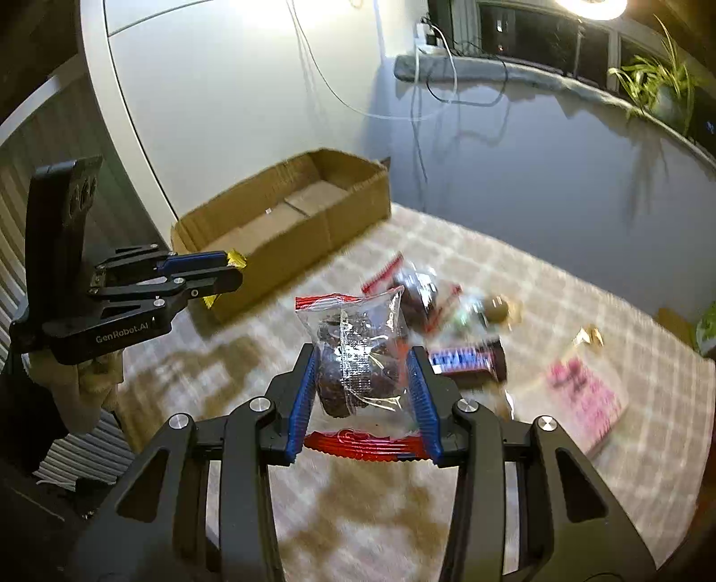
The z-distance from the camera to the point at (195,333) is 26.1 cm.
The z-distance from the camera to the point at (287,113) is 46.2 cm.
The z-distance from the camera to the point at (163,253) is 17.7 cm.
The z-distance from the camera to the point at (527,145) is 50.4 cm.
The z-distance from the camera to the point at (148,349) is 24.9 cm.
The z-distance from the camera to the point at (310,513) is 14.2 cm.
